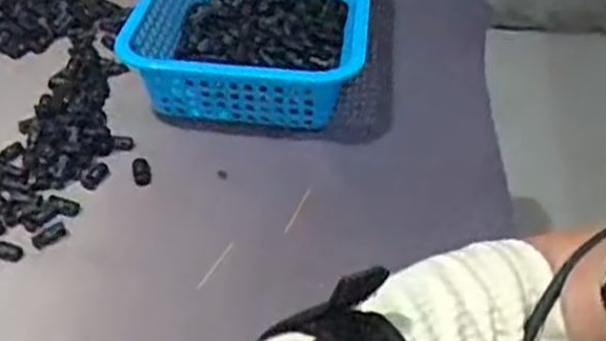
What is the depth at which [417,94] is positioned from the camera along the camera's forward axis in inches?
42.37

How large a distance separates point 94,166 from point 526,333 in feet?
1.47

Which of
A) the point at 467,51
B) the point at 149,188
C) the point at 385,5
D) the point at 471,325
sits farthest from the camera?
the point at 467,51

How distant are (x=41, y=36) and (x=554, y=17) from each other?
145.0cm

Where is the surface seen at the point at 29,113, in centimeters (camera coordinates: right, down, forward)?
(-25.8, -5.4, 71.6)

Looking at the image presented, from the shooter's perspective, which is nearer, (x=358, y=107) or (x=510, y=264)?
(x=510, y=264)

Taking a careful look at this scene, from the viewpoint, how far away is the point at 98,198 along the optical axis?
2.111 ft

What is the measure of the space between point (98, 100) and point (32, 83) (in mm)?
76

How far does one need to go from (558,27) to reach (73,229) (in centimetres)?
163.0

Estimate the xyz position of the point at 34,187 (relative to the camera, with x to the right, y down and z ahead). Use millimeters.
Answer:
(-227, 15, 644)

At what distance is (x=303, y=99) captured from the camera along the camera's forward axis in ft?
2.27

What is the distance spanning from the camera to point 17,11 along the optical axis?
85.6 centimetres

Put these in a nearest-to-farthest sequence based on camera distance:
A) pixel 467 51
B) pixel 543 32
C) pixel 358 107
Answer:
pixel 358 107 < pixel 467 51 < pixel 543 32

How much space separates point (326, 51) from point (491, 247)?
1.543 ft

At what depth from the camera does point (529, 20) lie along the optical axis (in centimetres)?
191.4

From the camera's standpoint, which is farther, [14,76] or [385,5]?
[385,5]

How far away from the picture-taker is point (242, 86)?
686mm

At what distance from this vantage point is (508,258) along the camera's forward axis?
0.34 m

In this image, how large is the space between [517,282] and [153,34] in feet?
1.63

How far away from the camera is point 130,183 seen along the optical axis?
65.5 centimetres

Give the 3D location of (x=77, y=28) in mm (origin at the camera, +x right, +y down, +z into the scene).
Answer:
(-252, -158, 850)

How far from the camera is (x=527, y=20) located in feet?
6.29

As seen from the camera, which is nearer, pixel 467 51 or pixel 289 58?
pixel 289 58
